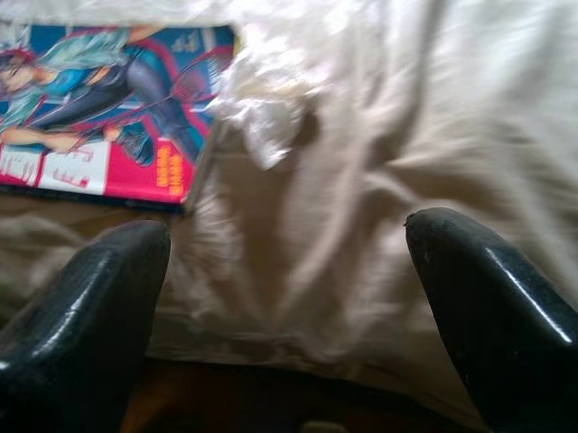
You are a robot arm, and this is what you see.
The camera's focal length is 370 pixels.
Calculate the distance from the magazine located at (99, 117) to the spot at pixel (136, 250). Roughly is fine.
Answer:
8 inches
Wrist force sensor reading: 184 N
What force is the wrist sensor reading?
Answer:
184 N
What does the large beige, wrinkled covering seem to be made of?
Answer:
It seems to be made of fabric.
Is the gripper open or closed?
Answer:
It's open.
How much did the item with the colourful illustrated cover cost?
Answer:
Can't tell from the photo.
